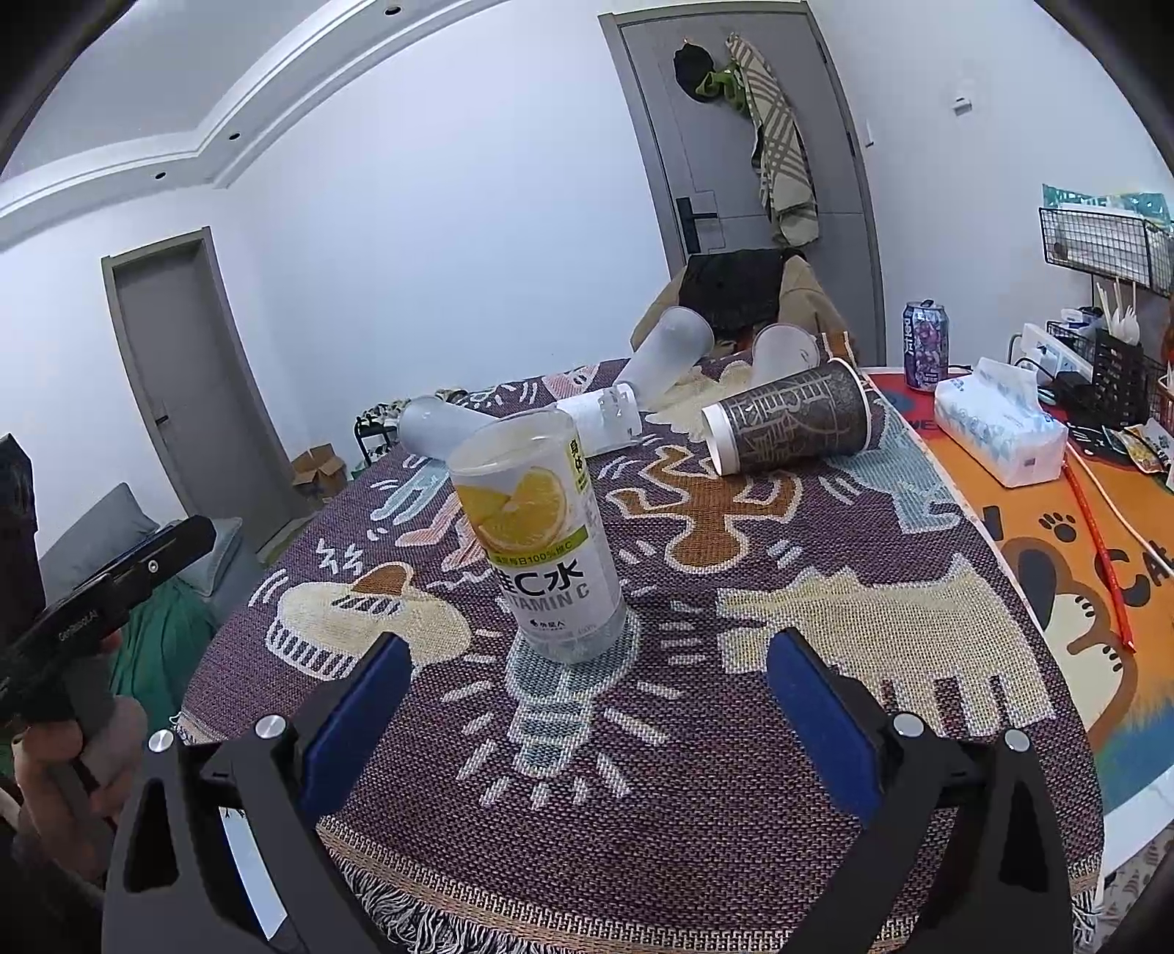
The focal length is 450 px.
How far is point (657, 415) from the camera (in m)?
0.548
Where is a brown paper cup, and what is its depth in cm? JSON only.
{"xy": [789, 426], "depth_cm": 33.3}
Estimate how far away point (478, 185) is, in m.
1.560
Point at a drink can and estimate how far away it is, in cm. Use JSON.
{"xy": [925, 346], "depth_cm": 41.8}
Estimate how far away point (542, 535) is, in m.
0.196
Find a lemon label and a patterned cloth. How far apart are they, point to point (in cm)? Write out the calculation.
Lemon label: pixel (540, 544), depth ~ 19.8 cm
Patterned cloth: pixel (734, 734), depth ~ 18.5 cm
Offset across the image ~ 12.9 cm
Depth offset = 19.8 - 18.5 = 1.3 cm
Straight-line distance = sqrt(offset across the image**2 + depth offset**2) = sqrt(12.9**2 + 1.3**2) = 13.0 cm
